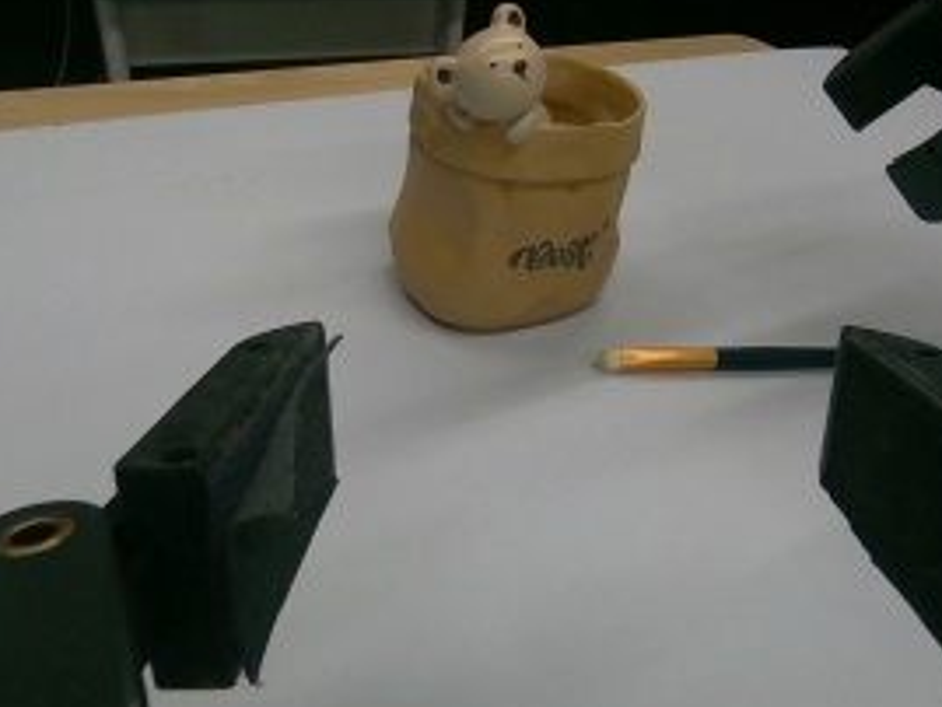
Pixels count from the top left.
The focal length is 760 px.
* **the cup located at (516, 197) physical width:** 73 millimeters
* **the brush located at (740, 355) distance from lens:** 270 millimeters
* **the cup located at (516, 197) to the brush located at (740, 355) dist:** 100 millimeters
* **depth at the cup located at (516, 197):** 238 millimeters
